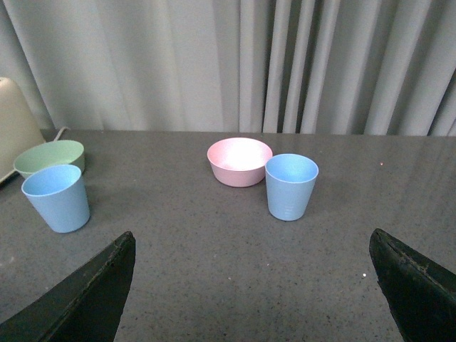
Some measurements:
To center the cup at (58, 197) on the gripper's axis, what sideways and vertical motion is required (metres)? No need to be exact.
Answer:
Shift 0.24 m to the left and 0.15 m down.
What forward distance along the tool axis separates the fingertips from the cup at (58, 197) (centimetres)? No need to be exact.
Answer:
The cup at (58, 197): 24 cm.
